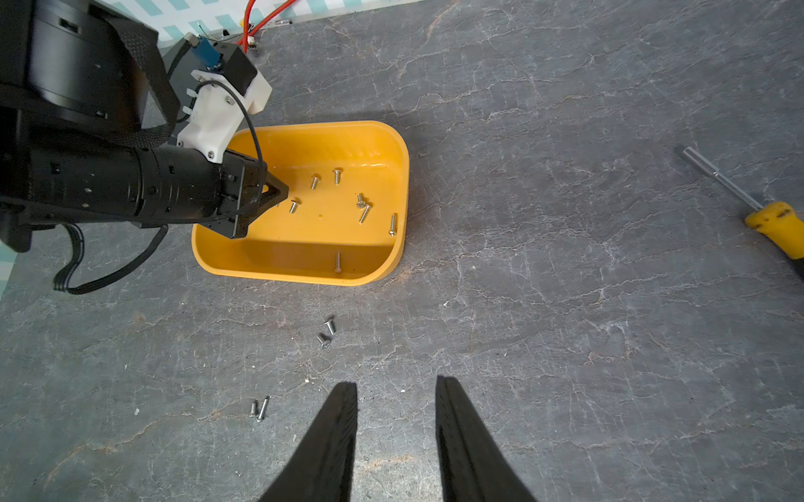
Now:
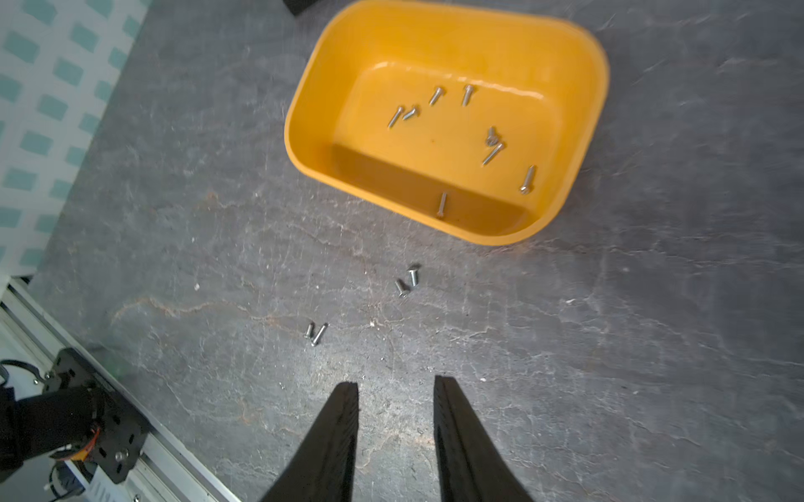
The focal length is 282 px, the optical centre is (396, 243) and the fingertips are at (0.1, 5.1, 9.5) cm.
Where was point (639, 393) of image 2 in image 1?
[507, 354]
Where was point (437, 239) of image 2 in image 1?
[342, 289]
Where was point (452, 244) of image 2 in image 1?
[354, 290]
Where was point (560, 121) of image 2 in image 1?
[402, 178]
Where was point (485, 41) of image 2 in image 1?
[333, 140]
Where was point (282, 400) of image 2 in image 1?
[241, 487]
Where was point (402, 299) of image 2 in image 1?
[326, 349]
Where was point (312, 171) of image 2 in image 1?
[225, 270]
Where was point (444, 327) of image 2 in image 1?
[364, 360]
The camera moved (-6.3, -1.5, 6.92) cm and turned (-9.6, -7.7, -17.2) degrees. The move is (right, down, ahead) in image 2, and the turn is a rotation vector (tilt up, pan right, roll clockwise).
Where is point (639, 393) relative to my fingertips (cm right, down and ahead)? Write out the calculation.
In image 1: (507, 354)
Lens distortion: small
Without the rotation = (507, 354) rotated by (9.6, 7.7, 17.2) degrees = (513, 340)
Disparity in x = 513 − 639 = -126 px
Pixels from centre = 513 − 396 = 117 px
Depth = (focal length × move right − pixels from centre × move ahead) ÷ disparity = (282 × (-6.3) − 117 × 6.92) ÷ (-126) = (-1776.6 − 809.64) ÷ (-126) = -2586.24 ÷ (-126) = 20.5 cm
Right of the camera ≈ 17.7 cm
Down from the camera ≈ 10.2 cm
From the fingertips = (right, down, depth) − fingertips = (17.7, 10.2, 20.5) − (0.1, 5.1, 9.5) = (17.6, 5.1, 11.0) cm
Would the fingertips close on that exact spot? no
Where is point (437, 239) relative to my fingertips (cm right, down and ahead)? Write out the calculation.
In image 1: (342, 289)
Lens distortion: small
Without the rotation = (342, 289) rotated by (9.6, 7.7, 17.2) degrees = (376, 230)
Disparity in x = 376 − 437 = -61 px
Pixels from centre = 376 − 396 = -20 px
Depth = (focal length × move right − pixels from centre × move ahead) ÷ disparity = (282 × (-6.3) − (-20) × 6.92) ÷ (-61) = (-1776.6 − (-138.4)) ÷ (-61) = -1638.2 ÷ (-61) = 26.9 cm
Right of the camera = (x − centre x) × depth ÷ focal length = (437 − 396) × 26.9 ÷ 282 = 3.9 cm
Down from the camera = (y − centre y) × depth ÷ focal length = (239 − 243) × 26.9 ÷ 282 = -0.4 cm
From the fingertips = (right, down, depth) − fingertips = (3.9, -0.4, 26.9) − (0.1, 5.1, 9.5) = (3.8, -5.5, 17.4) cm
Would the fingertips close on that exact spot? no
